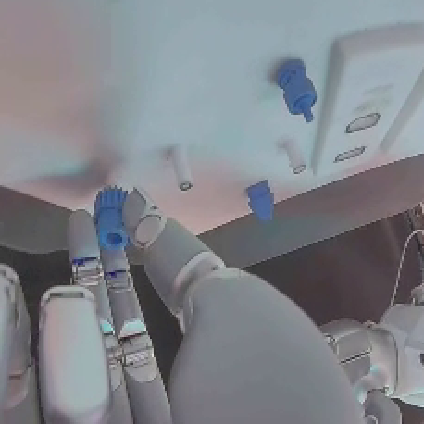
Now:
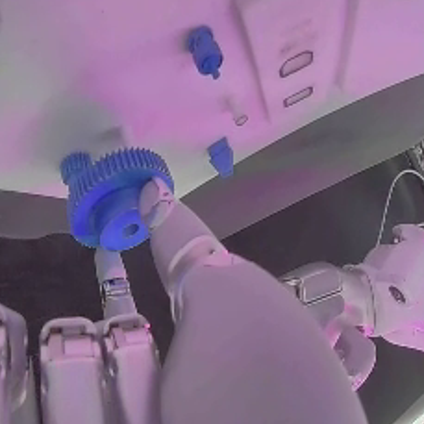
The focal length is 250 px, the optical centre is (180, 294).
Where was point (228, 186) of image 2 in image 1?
[251, 224]
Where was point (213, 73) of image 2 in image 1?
[306, 114]
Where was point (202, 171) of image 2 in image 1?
[237, 209]
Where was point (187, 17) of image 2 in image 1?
[291, 46]
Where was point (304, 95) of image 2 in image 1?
[355, 153]
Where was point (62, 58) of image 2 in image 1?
[144, 39]
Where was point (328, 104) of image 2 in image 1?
[366, 163]
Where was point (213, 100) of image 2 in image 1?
[273, 141]
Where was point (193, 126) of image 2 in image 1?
[244, 163]
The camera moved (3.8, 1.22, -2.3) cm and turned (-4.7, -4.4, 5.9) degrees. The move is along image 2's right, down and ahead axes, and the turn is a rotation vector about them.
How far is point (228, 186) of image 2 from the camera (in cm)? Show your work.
Match in image 1: (251, 224)
Lens distortion: too large to triangulate
Depth by eye ≈ 32.2 cm
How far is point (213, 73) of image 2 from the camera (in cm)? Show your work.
Match in image 1: (306, 114)
Lens distortion: too large to triangulate
Depth by eye ≈ 10.3 cm
